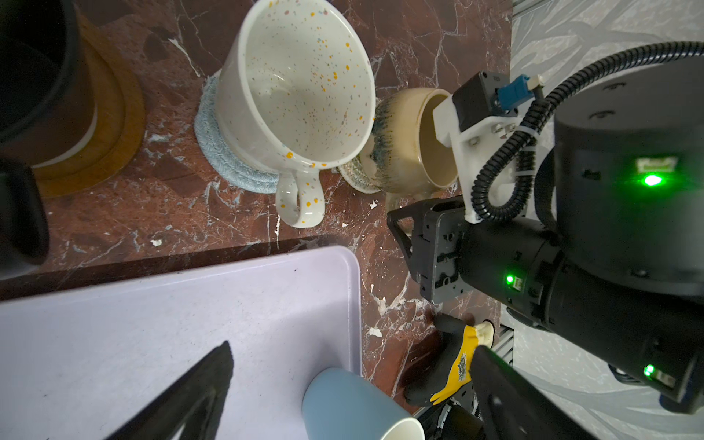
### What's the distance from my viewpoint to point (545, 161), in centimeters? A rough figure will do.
13 centimeters.

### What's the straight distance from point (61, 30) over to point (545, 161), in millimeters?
approx 208 millimeters

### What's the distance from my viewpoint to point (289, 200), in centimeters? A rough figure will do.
Around 19 centimeters.

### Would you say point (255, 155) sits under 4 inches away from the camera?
no

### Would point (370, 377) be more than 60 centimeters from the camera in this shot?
no

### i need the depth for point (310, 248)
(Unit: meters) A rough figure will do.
The depth is 0.26 meters.

